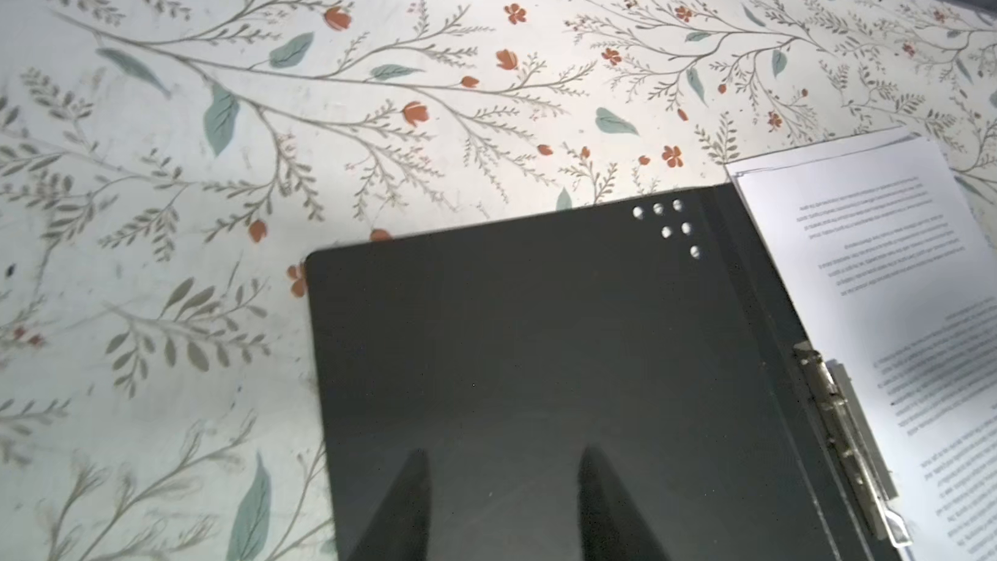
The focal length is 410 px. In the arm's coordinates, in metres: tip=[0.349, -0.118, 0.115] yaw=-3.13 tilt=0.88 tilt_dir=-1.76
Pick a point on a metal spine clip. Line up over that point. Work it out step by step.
Metal spine clip: at (851, 439)
Going straight down, the gripper lands at: (446, 449)
Error right in the image ~ 0.229 m
Error up in the image ~ -0.001 m
Image right, in the arm's axes = (cos(yaw), sin(yaw)) = (cos(-3.13), sin(-3.13)) = (-1.000, -0.012)
Image up, in the arm's axes = (-sin(yaw), cos(yaw)) = (0.012, -1.000)
Move = error right * image right + error up * image up = 0.229 * (-1.000, -0.012) + (-0.001) * (0.012, -1.000) = (-0.229, -0.002) m
Goal = tip + move = (0.349, -0.118) + (-0.229, -0.002) = (0.120, -0.120) m
Length of the move = sqrt((-0.229)**2 + (-0.002)**2) = 0.229 m
Lined up before the move (within 0.02 m)? 0.229 >= 0.02, so no
